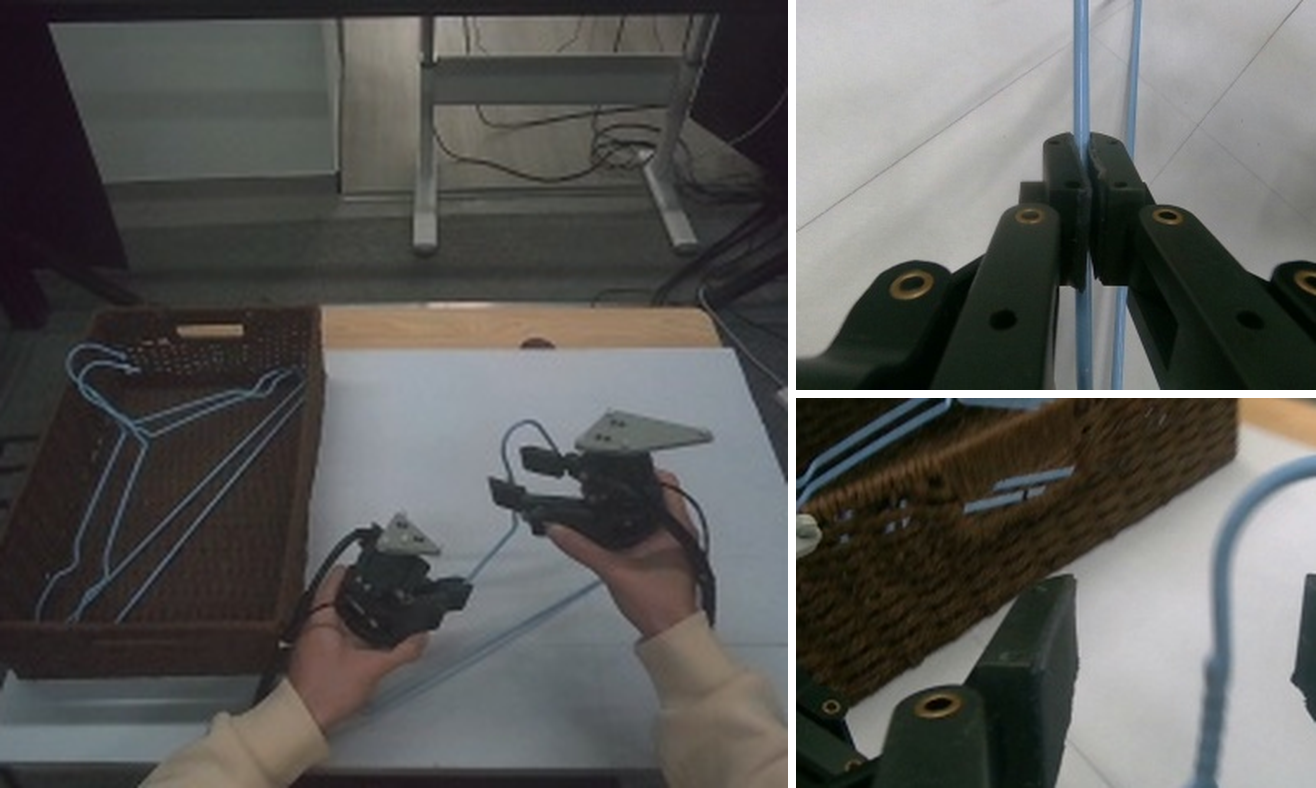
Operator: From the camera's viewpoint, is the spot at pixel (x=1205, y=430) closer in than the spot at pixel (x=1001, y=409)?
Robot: yep
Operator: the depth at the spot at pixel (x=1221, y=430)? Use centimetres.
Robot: about 37.3 centimetres
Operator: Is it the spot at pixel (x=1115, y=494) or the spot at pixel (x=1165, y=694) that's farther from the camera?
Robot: the spot at pixel (x=1115, y=494)
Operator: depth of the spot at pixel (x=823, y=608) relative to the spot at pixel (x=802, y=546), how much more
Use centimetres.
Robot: about 13.0 centimetres
